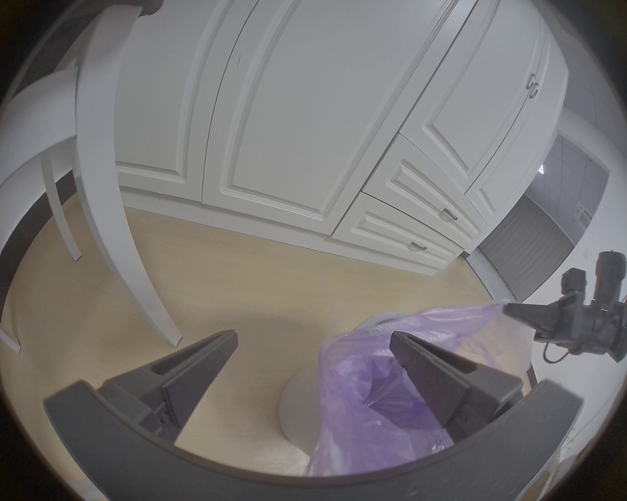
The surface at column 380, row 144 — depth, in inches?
around 14.0 in

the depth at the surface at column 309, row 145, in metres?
around 0.348 m

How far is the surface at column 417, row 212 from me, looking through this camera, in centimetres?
around 52.1 cm

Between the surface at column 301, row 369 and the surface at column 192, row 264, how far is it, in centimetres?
around 36.0 cm

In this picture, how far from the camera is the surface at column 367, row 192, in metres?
around 0.452 m

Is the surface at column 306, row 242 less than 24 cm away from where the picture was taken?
no

